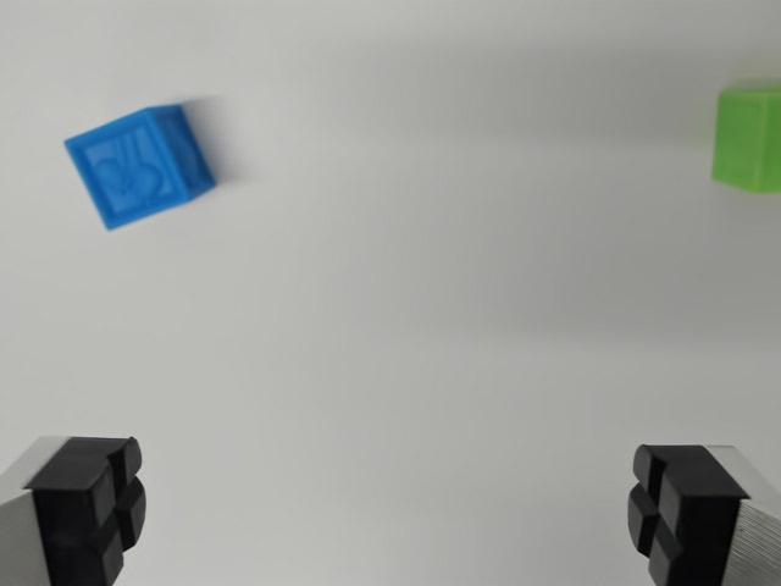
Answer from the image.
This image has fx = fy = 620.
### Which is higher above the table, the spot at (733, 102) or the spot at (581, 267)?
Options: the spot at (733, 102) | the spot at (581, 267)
the spot at (733, 102)

